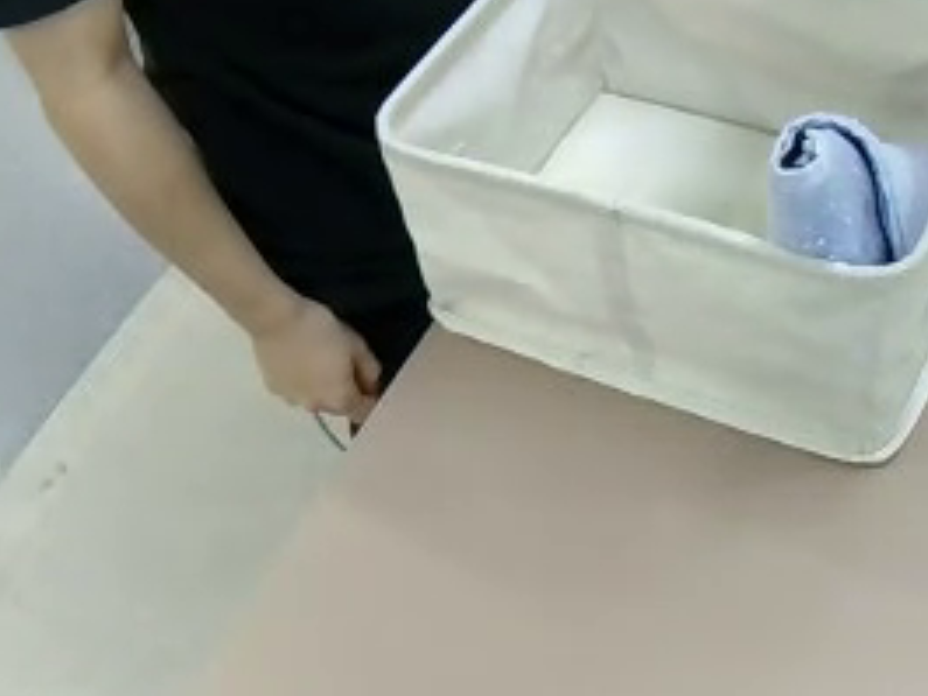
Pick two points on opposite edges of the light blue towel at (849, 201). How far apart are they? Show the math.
Physical size ≈ 5.7 cm
Edge pixels: (830, 260), (872, 133)
Size in the image = √((872 - 830)² + (260 - 133)²) = 134 px
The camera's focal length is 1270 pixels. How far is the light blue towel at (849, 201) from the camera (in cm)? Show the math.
Distance = focal length · physical size / size in the image = 1270 · 5.7 / 134 = 54.0 cm
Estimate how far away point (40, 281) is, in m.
1.997
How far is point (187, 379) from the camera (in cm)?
183.8
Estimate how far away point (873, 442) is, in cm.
61.8
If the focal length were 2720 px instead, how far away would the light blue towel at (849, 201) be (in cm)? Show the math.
Distance = focal length · physical size / size in the image = 2720 · 5.7 / 134 = 115.7 cm
